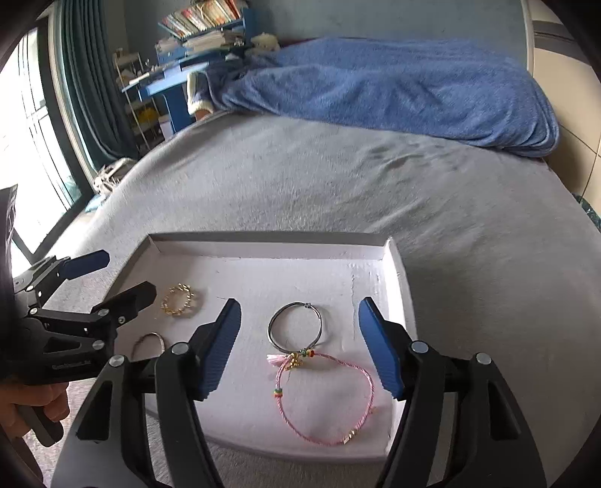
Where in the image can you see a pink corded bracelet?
(325, 397)

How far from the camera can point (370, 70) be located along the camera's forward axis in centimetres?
56.2

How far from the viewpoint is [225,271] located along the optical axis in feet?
0.799

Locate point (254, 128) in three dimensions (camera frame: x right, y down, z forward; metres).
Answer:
(-0.130, -0.351, 0.619)

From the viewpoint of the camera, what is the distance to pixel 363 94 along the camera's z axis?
1.889ft

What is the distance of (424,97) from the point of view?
516 mm

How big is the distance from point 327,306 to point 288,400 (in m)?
0.090

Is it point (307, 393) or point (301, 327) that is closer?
point (307, 393)

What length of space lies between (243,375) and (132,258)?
7.60 inches

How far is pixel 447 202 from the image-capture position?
0.982ft

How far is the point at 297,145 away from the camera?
483 millimetres

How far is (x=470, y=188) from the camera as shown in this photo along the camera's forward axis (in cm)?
32.4

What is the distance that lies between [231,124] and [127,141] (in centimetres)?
148.3

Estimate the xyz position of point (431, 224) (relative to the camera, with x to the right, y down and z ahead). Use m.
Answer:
(0.178, -0.029, 0.270)

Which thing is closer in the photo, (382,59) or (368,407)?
(368,407)

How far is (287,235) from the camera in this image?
0.228 meters

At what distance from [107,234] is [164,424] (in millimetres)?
425

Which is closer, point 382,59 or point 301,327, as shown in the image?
point 301,327

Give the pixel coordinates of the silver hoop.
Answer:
(294, 326)
